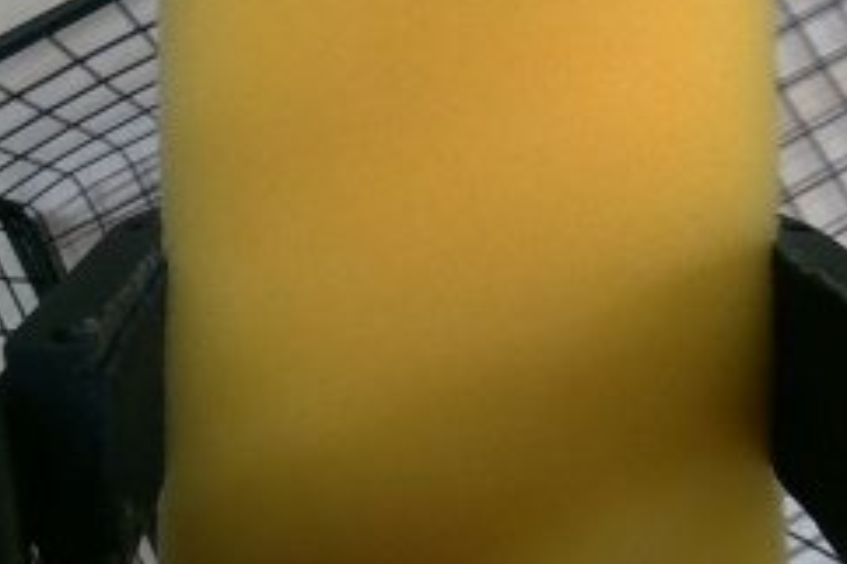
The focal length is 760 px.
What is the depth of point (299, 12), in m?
0.078
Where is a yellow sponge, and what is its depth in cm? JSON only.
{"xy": [467, 68], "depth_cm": 7.8}
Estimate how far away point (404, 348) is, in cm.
7.8
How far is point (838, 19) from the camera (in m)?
0.199
